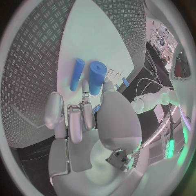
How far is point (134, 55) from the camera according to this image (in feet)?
0.58

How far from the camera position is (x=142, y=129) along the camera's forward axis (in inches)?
30.33

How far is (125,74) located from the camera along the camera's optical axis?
26.7cm

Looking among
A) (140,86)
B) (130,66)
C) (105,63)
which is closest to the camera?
(105,63)

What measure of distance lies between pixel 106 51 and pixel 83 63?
57 mm

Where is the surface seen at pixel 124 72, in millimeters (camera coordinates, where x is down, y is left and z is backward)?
(-97, -136, -237)

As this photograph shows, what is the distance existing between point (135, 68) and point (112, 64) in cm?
31.7

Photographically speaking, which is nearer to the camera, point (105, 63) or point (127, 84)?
point (105, 63)

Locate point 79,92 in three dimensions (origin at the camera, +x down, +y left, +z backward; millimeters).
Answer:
(-11, 43, -143)

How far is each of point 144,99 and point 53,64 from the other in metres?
0.49

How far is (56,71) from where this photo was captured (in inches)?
2.84

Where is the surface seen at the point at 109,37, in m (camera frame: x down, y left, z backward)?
(-0.088, -0.024, -0.076)

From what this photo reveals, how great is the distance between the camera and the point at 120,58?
140 mm

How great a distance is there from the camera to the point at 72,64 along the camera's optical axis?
0.08 meters

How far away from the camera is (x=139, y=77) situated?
62.2 cm

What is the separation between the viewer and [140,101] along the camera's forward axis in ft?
1.06

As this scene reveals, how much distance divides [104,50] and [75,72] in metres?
0.07

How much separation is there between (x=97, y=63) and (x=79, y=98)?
0.333 ft

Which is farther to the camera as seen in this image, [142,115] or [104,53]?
[142,115]

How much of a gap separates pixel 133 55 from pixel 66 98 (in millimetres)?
275

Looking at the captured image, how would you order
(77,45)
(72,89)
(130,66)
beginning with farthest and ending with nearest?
(130,66)
(72,89)
(77,45)

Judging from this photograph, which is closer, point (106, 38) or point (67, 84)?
point (106, 38)

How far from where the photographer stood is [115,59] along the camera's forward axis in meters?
0.13
